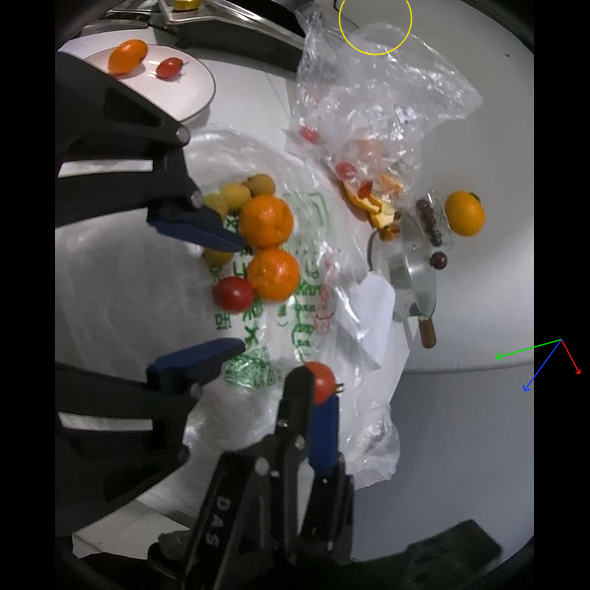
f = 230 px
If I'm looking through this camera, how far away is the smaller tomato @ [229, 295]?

Depth: 5.8 in.

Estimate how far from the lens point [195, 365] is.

Roughly 3.1 in from the viewpoint.

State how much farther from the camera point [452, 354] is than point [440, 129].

Looks like 11.0 in.

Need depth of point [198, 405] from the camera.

The camera is 5.2 in from point [198, 405].

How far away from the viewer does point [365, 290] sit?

Point [365, 290] sits about 7.1 in away.

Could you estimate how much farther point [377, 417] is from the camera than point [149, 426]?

Around 3.5 in, I think.

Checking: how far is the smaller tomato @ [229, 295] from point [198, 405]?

About 3.2 in apart.

